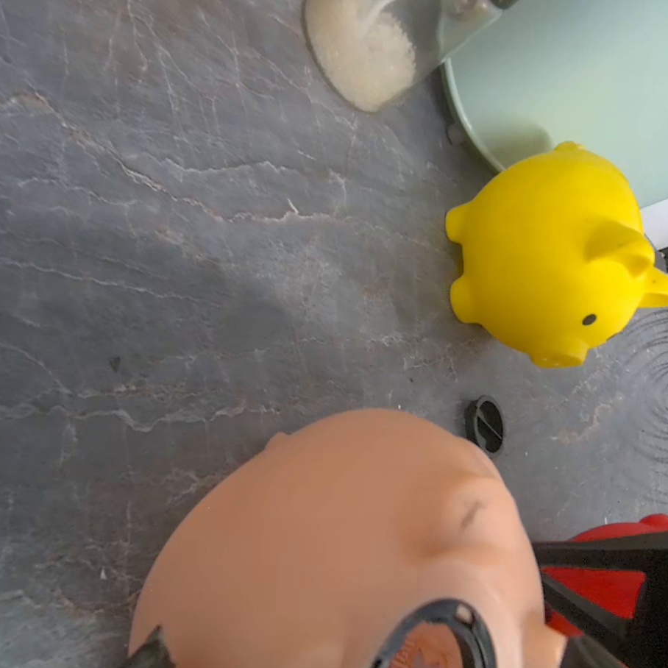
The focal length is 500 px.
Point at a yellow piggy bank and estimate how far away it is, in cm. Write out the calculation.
Location: (558, 276)
Opposite edges: (496, 177), (601, 344)
Size in the image = sqrt((601 - 496)^2 + (344 - 177)^2) = 197 px
Actual size: about 10.9 cm
Distance = focal length * actual size / size in the image = 500 * 10.9 / 197 = 27.7 cm
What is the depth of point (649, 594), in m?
0.215
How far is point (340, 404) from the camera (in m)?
0.231
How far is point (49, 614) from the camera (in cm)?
13.9
